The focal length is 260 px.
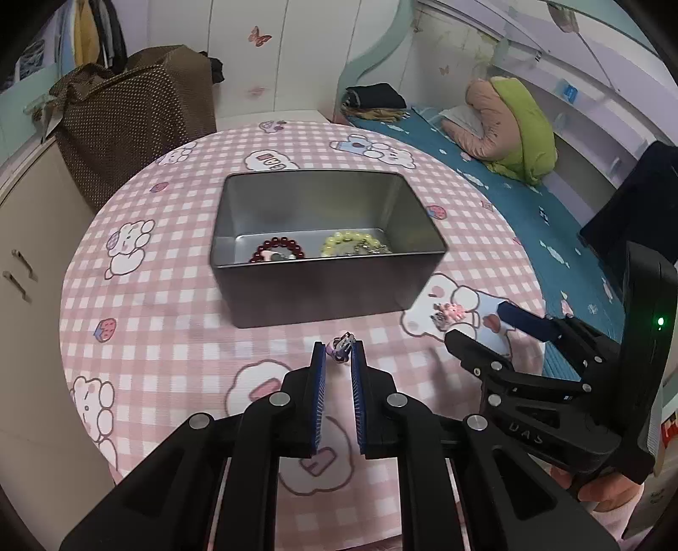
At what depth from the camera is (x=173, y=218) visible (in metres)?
0.235

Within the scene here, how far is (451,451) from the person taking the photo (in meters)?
0.062

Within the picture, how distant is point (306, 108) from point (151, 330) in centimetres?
165.0

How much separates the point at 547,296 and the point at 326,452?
0.852m

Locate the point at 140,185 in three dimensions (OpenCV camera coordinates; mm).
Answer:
(-278, -136, 266)

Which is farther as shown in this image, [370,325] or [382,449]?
[370,325]

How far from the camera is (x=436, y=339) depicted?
0.196m

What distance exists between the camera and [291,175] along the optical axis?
0.622ft

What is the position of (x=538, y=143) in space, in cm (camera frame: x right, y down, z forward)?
(107.8, -77.0, 96.7)

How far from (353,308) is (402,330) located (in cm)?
4.4

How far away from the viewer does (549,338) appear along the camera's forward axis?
6.04 inches

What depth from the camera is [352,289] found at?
0.166m

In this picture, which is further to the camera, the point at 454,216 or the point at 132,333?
the point at 454,216

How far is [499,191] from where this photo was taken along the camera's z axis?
103.0cm

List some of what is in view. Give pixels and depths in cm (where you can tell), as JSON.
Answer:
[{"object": "red bead bracelet", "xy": [278, 249]}, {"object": "yellow bead bracelet", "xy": [354, 243]}, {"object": "metal tin", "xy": [326, 254]}, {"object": "checked tablecloth", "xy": [169, 348], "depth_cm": 15.9}]

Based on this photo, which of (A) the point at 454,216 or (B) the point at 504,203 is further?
(B) the point at 504,203

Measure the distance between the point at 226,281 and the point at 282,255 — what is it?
8.1cm

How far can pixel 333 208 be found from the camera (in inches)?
8.96
